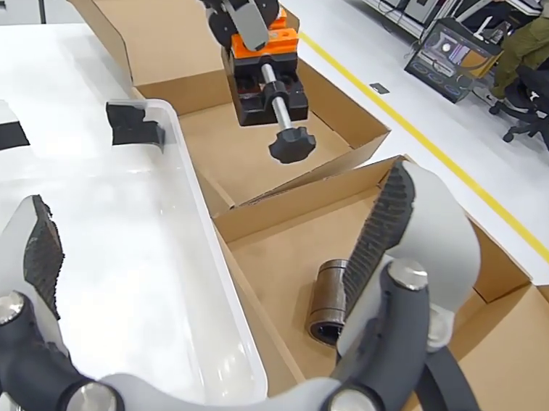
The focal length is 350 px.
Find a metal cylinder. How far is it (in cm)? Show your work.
Pixel: (325, 317)
Opposite edges: (321, 341), (338, 259)
Size in the image = sqrt((338 - 321)^2 + (341 - 259)^2) = 84 px
Real size: about 8.1 cm
Depth = focal length * real size / size in the image = 350 * 8.1 / 84 = 33.8 cm
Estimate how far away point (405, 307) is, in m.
0.076
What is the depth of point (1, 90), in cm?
47.3
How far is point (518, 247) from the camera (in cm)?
168.6
